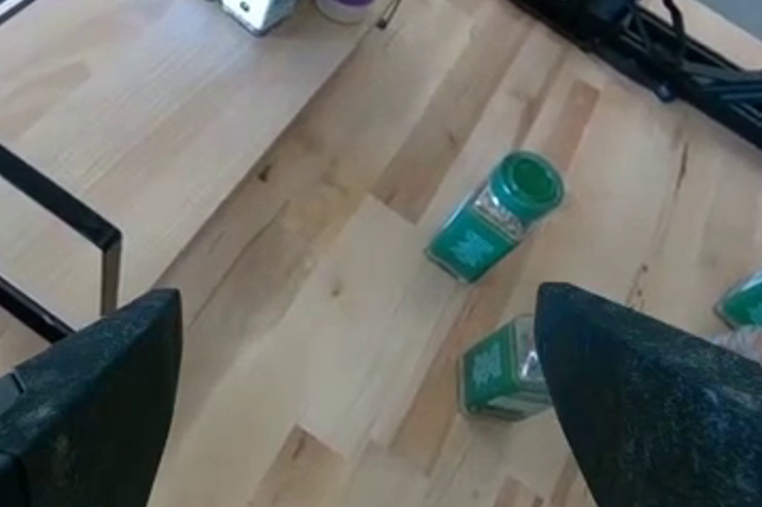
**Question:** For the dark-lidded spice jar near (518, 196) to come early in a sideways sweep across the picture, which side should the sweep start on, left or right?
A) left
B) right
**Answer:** B)

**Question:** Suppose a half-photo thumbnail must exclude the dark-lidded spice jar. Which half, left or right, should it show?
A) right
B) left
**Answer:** B)

